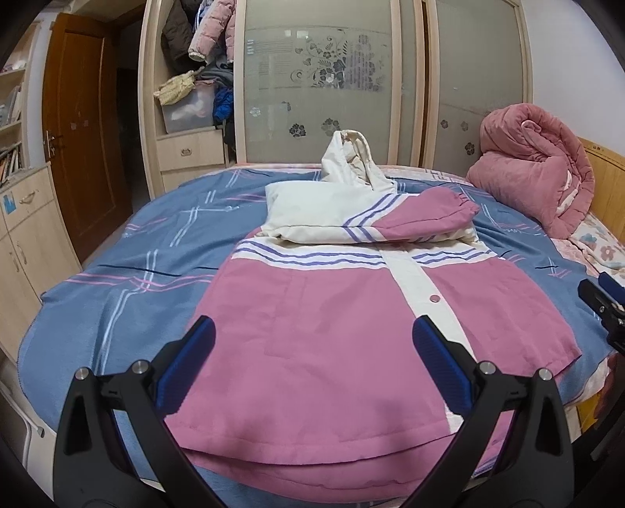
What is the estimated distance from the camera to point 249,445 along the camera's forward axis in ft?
0.436

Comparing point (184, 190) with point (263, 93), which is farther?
point (263, 93)

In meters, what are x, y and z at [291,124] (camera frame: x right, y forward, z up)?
(-0.105, 1.054, 0.602)

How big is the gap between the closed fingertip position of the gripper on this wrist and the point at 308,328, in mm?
121

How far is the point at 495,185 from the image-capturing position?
0.794 metres

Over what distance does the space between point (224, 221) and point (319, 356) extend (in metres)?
0.382

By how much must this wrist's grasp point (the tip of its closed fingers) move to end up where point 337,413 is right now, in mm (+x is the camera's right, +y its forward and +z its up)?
(21, 36, -103)

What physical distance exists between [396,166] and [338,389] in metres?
1.130

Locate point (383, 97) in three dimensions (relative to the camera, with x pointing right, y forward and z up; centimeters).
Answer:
(34.6, 97.9, 74.7)

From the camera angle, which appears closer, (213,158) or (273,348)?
(273,348)

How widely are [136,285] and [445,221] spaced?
1.819ft

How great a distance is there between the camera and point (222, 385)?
0.173 meters

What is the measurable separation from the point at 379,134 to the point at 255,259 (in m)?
1.039

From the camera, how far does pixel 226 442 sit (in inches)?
5.02

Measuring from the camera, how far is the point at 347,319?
255mm

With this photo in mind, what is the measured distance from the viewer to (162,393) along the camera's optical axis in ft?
0.184

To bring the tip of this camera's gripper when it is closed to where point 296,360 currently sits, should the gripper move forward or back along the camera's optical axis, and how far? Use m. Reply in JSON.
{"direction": "forward", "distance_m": 0.077}

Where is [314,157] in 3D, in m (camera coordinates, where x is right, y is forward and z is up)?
(0.007, 1.150, 0.459)

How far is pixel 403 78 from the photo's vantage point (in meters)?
0.934

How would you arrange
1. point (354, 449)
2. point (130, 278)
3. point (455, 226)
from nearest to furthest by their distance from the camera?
point (354, 449)
point (130, 278)
point (455, 226)

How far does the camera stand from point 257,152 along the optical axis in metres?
1.118

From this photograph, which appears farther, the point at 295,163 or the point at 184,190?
the point at 295,163

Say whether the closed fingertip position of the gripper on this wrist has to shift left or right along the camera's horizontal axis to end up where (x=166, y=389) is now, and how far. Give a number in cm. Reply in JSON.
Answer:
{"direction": "left", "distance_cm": 4.9}

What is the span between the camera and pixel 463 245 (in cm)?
42.3

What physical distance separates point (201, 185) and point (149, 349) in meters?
0.639

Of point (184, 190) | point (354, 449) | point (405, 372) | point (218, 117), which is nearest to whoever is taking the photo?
point (354, 449)

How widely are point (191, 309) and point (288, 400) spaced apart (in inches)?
6.54
